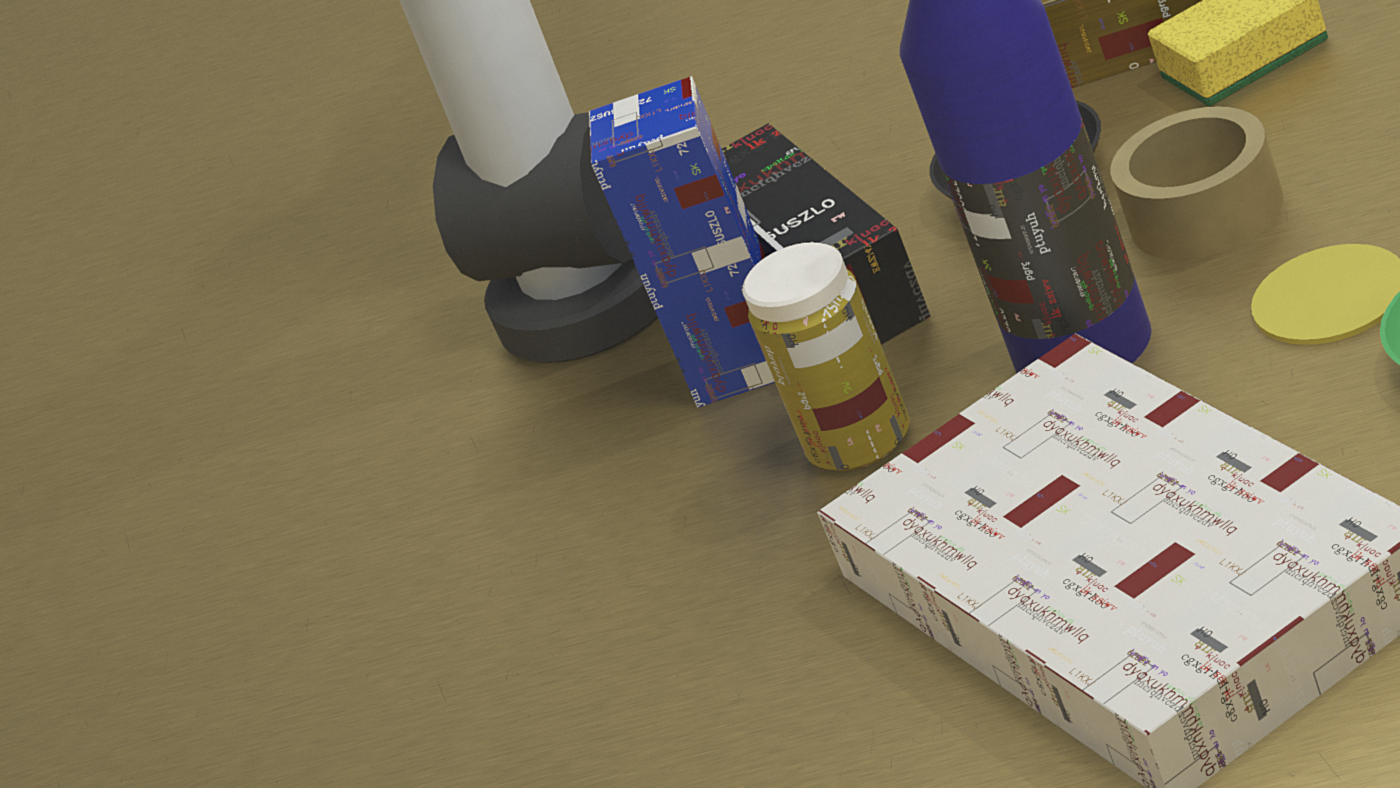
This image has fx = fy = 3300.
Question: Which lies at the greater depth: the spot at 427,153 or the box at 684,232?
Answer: spot at 427,153

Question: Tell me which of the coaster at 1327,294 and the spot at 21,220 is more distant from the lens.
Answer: spot at 21,220

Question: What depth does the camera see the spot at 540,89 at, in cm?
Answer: 216

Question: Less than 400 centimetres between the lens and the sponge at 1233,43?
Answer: Yes.

